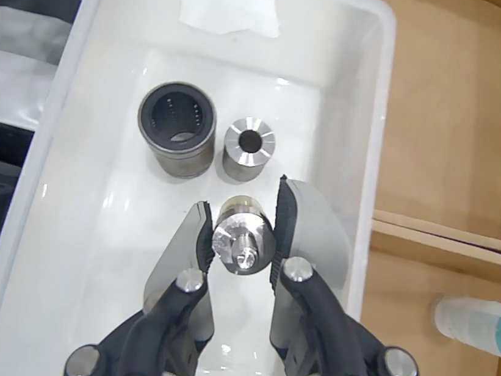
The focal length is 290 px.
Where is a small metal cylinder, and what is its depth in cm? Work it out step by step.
Pixel: (249, 140)
Endpoints: (225, 134), (266, 162)
Size in the image = sqrt((266 - 225)^2 + (162 - 134)^2) = 50 px
Real size: about 3.7 cm
Depth = focal length * real size / size in the image = 290 * 3.7 / 50 = 21.5 cm
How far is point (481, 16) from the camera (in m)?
0.33
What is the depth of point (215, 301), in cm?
24.6
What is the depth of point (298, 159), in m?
0.27
